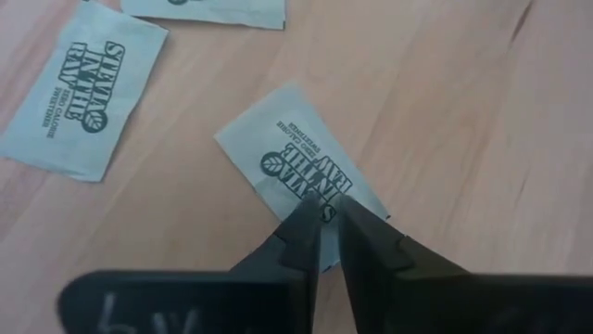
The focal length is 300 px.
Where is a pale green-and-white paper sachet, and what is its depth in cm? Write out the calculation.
Pixel: (60, 137)
Opposite edges: (42, 72), (129, 113)
Span in the image = √((129 - 42)² + (113 - 72)²) = 96 px
Actual span ≈ 3.3 cm
Depth = focal length × actual span / span in the image = 300 × 3.3 / 96 = 10.3 cm
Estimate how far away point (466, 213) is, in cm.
11.6
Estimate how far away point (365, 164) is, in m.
0.114
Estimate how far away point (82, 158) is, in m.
0.104
